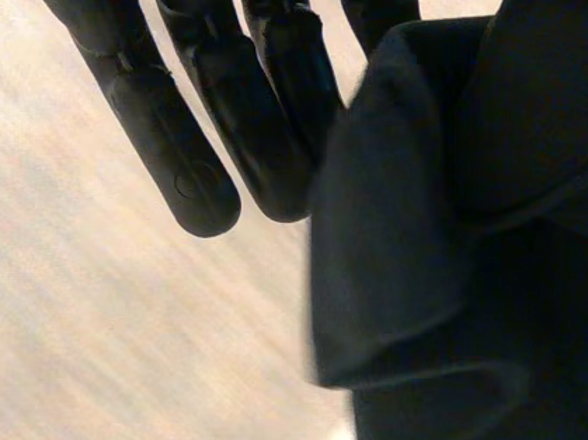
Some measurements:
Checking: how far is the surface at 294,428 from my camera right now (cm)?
57.5 centimetres.
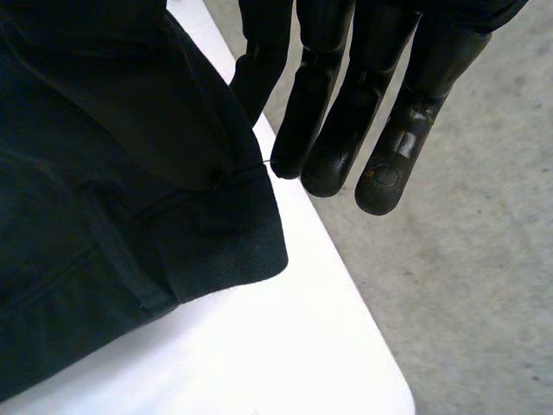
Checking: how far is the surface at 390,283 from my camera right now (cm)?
65.7 centimetres.
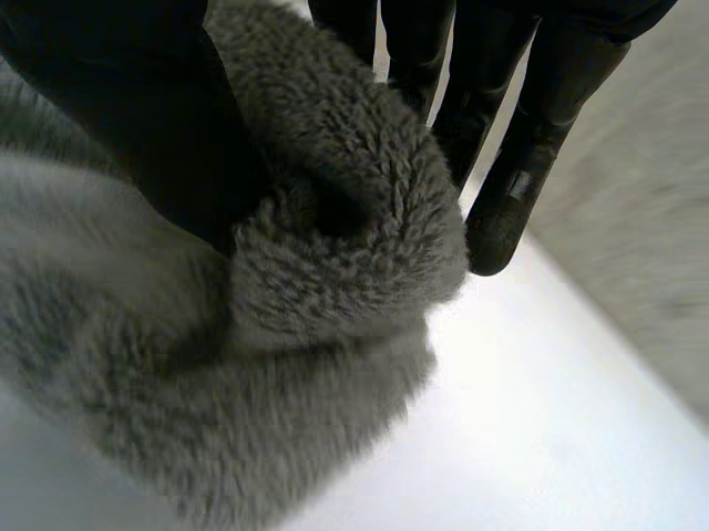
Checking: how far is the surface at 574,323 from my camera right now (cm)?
44.7 centimetres.
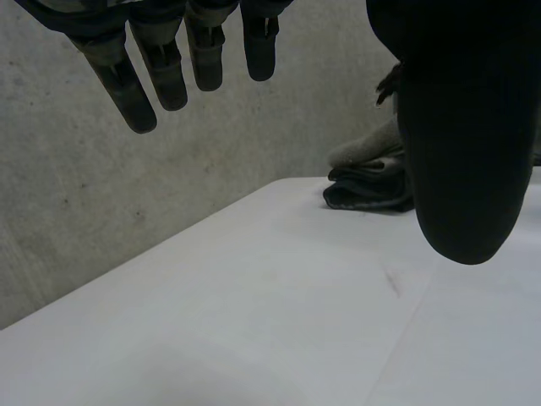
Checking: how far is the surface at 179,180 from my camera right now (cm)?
74.9 centimetres.
